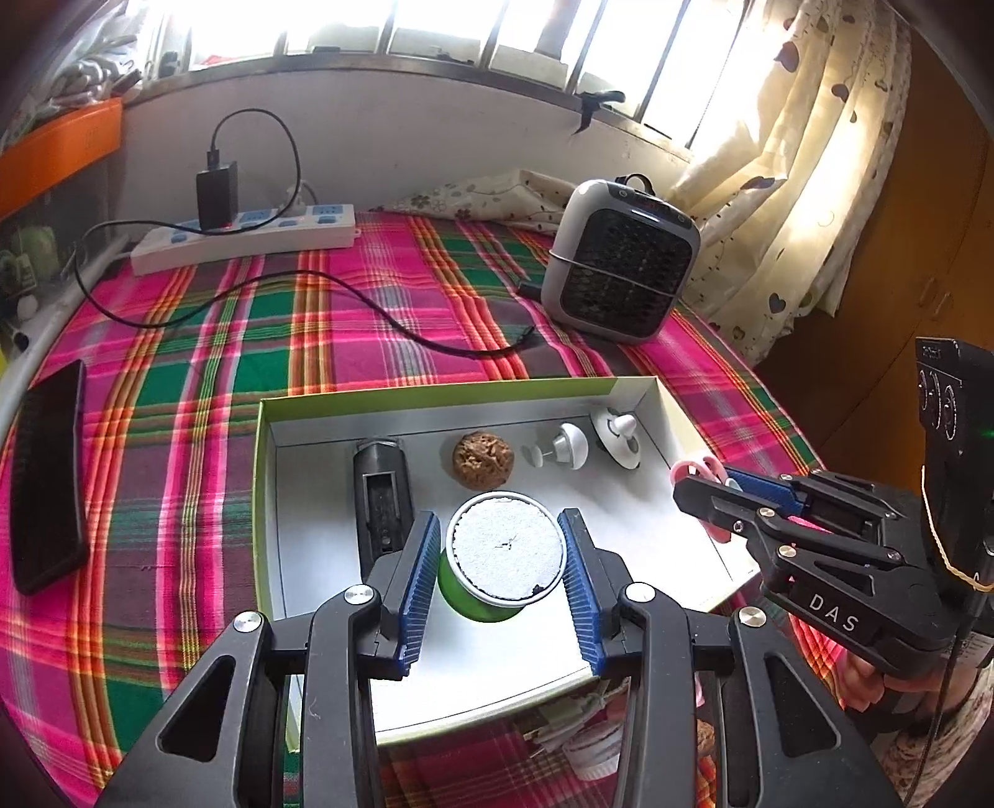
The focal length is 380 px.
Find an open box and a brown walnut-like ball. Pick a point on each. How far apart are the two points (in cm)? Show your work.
Open box: pixel (434, 392), depth: about 18.8 cm
Brown walnut-like ball: pixel (483, 459), depth: about 17.9 cm
Difference across the image: about 4.1 cm
Depth difference = 18.8 - 17.9 = 0.9 cm
Total distance = sqrt(difference across the image^2 + depth difference^2) = sqrt(4.1^2 + 0.9^2) = 4.2 cm
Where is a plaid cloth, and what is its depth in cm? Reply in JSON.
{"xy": [185, 372], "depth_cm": 18.7}
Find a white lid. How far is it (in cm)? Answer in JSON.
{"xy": [503, 555], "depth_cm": 9.7}
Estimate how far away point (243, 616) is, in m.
0.064
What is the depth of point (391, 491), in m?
0.155
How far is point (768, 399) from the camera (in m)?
0.368
